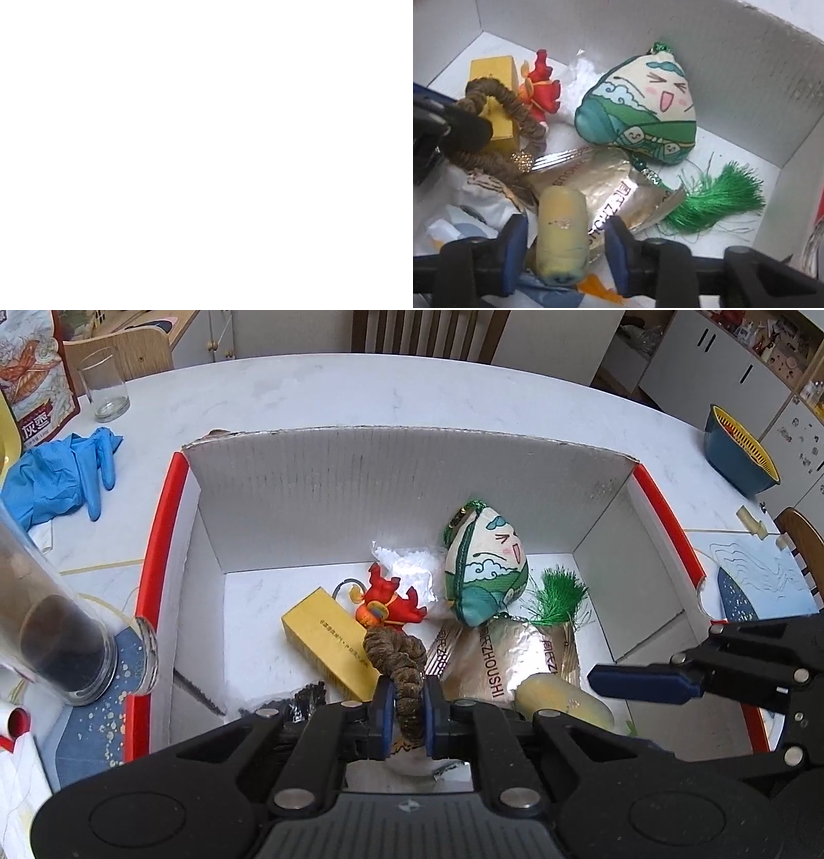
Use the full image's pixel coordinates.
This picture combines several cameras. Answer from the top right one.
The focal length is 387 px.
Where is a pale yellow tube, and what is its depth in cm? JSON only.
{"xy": [562, 237], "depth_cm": 15.5}
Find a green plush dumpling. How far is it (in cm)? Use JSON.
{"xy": [643, 113], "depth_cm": 21.2}
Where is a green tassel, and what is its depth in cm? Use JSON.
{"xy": [718, 196], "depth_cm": 23.1}
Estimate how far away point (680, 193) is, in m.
0.198
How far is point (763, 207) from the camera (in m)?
0.227
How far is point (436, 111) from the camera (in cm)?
14.7
